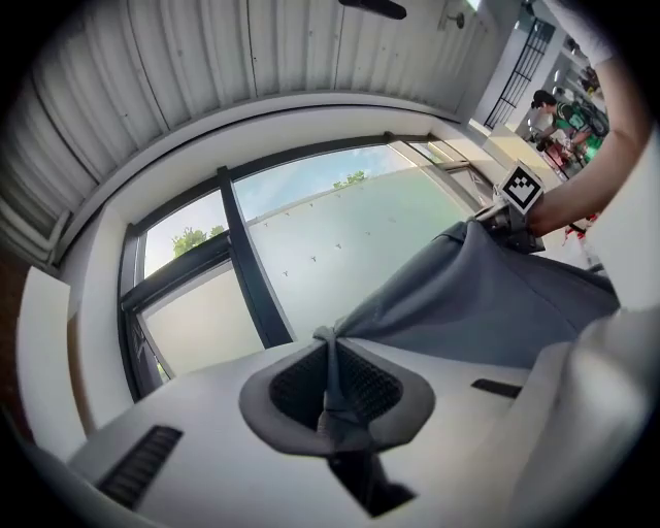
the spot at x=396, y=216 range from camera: 93.6 centimetres
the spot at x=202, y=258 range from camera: 64.6 centimetres
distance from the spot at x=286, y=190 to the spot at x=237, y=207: 35.6 centimetres
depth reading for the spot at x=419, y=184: 112.4 centimetres
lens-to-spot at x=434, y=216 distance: 97.5 centimetres
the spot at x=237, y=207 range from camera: 75.3 centimetres
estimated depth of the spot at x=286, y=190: 97.0 centimetres
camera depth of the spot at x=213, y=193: 91.6 centimetres
